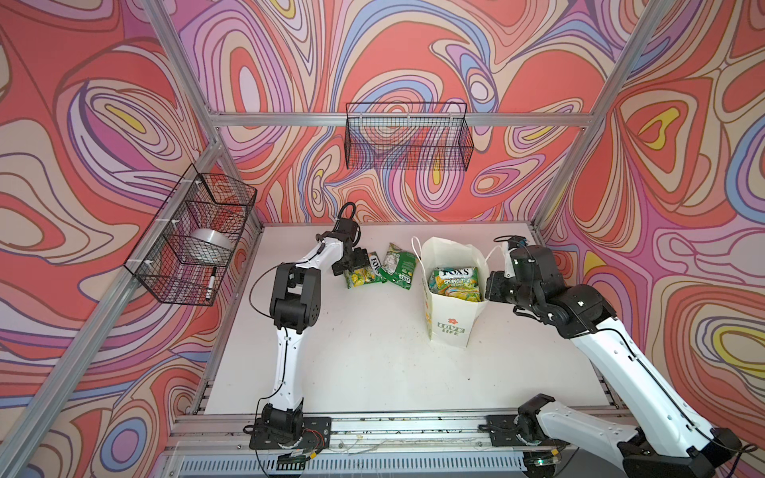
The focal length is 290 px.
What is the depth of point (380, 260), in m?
1.112
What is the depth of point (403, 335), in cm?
91.9
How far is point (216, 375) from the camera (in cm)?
84.0
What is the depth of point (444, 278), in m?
0.813
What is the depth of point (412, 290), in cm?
103.6
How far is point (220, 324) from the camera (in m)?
0.989
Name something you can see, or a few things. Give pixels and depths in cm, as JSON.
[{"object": "crumpled green candy bag", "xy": [399, 267], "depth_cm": 104.5}, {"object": "white cylinder in basket", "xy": [205, 241], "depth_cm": 69.9}]
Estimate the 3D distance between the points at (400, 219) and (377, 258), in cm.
26.1
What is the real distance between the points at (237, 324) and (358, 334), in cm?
39.6
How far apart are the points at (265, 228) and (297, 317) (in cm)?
75.9
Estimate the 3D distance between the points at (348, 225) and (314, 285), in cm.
32.2
